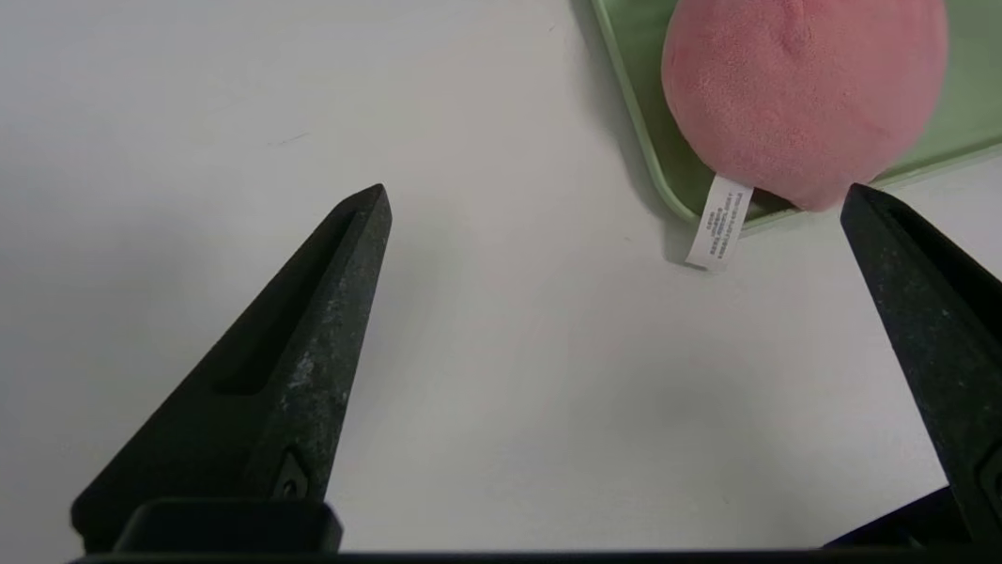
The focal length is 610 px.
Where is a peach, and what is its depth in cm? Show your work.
Position in the image: (802, 65)
Edges: (670, 108), (947, 44)
Size in pixels = sqrt((947 - 670)^2 + (108 - 44)^2) = 284 px
Physical size: about 11.0 cm
Distance from the camera = focal length * physical size / size in pixels = 610 * 11.0 / 284 = 23.6 cm
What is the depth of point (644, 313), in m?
0.27
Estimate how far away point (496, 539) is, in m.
0.24
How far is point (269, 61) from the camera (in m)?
0.26
